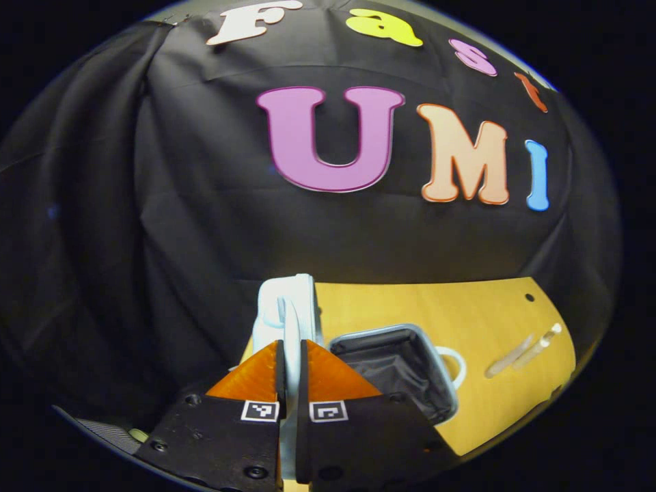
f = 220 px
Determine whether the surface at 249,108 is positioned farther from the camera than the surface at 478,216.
No
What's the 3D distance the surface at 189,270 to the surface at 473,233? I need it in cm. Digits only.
91
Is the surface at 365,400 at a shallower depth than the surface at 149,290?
Yes
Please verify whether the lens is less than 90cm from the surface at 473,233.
Yes
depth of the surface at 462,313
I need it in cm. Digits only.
55
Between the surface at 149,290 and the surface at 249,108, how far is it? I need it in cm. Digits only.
66
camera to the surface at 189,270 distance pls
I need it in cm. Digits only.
60
